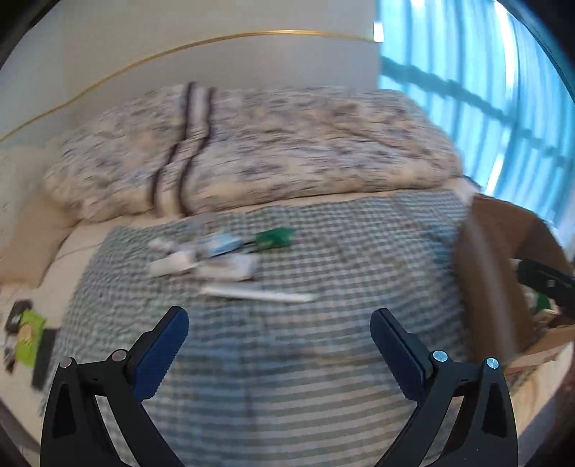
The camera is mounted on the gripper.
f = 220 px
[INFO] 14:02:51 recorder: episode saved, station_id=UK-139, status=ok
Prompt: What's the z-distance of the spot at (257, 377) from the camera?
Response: It's about 25.0cm away.

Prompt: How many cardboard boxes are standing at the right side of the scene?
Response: There is one cardboard box.

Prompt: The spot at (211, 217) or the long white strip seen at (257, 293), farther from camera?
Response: the spot at (211, 217)

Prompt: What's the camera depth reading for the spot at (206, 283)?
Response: It's 37.1cm away.

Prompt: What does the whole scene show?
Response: A sofa with a floral backrest has a checked cloth spread over its seat, with a few small white, bluish and green items lying on it. A brown box stands on the right near bright blue curtains, and dark gripper parts reach in from the bottom of the picture.

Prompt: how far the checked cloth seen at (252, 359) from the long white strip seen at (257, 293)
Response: 11.0cm or so.

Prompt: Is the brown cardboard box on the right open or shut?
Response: Open

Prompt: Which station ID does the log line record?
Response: The station ID is UK-139.

